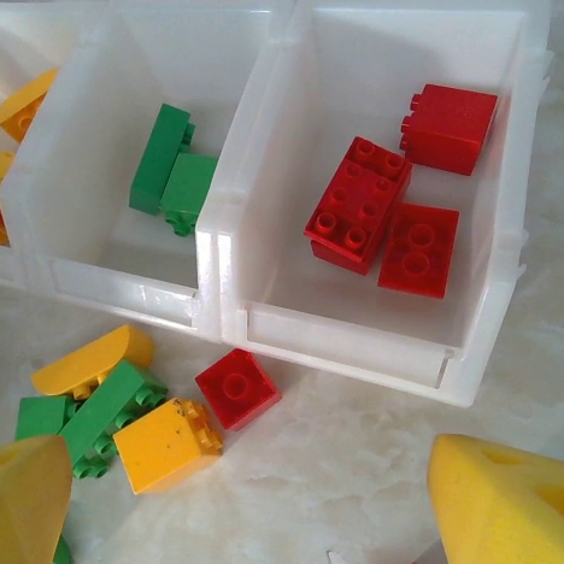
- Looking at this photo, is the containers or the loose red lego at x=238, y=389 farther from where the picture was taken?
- the loose red lego
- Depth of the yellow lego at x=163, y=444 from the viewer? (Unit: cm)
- about 23 centimetres
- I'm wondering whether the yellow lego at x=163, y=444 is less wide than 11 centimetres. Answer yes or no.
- yes
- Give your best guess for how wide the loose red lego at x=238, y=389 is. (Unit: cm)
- about 3 centimetres
